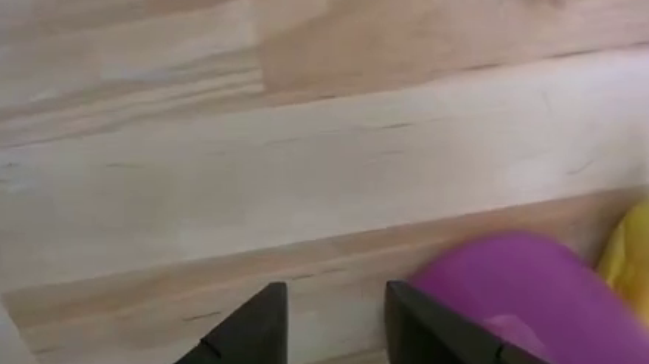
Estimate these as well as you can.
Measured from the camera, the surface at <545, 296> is 0.131 m away.
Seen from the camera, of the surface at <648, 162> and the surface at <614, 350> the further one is the surface at <648, 162>.
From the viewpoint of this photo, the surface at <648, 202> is 0.155 m away.
